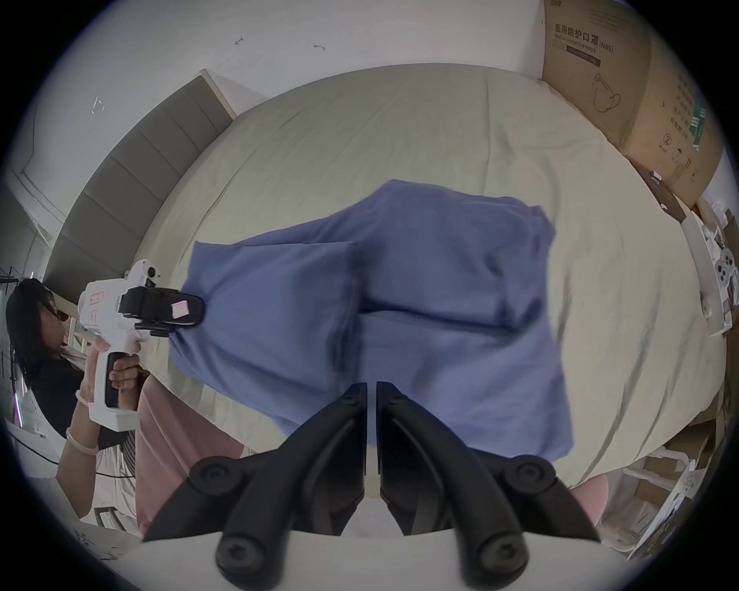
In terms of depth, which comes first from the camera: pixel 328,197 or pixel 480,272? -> pixel 480,272
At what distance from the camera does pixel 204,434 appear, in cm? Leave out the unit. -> 18.3
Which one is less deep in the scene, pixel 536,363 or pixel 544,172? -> pixel 536,363
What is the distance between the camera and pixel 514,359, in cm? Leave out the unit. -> 14.3
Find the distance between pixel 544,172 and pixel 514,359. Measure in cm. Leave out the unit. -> 26.6
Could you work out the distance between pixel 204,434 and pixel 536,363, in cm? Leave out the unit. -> 36.3
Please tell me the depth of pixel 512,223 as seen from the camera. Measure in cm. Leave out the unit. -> 17.9
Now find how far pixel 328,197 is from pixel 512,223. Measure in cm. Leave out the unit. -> 22.1
